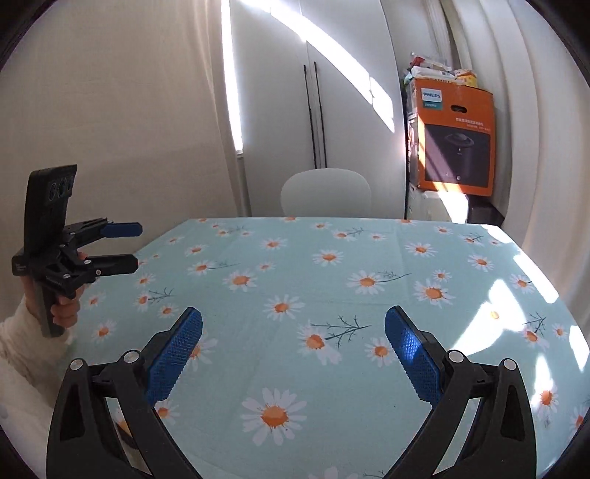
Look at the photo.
more distant: the point at [351, 286] or the point at [281, 178]	The point at [281, 178]
the point at [126, 241] range from camera	51.2 centimetres
depth reading for the point at [351, 177]	91.0 centimetres
proximity winner the point at [374, 236] vs the point at [157, 130]	The point at [374, 236]
depth at the point at [400, 70]	87.7 centimetres
the point at [157, 130] to the point at [400, 70] dist	126.4 centimetres
